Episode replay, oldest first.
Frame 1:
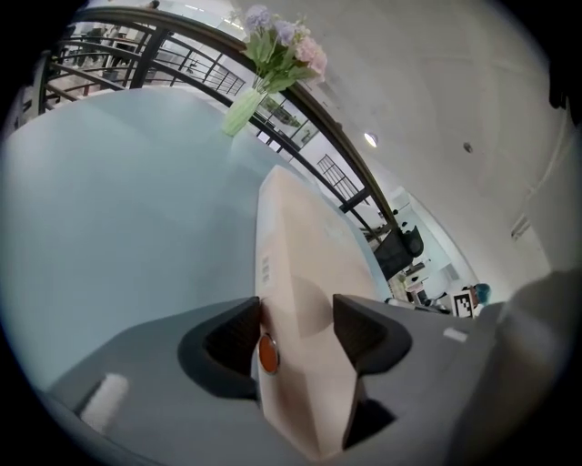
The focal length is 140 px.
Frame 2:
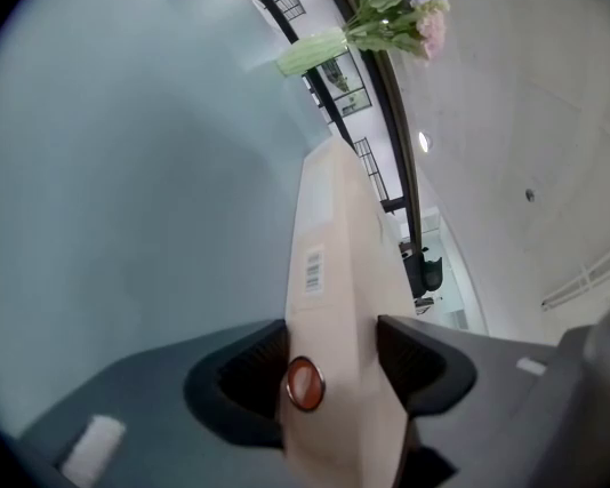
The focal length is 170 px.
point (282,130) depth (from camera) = 19.3 cm
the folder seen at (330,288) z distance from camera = 9.8 cm
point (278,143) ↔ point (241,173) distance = 8.3 cm
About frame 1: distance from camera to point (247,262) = 14.5 cm
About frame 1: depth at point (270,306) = 9.6 cm
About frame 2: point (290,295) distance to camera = 11.4 cm
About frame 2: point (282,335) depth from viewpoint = 9.6 cm
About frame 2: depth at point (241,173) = 12.0 cm
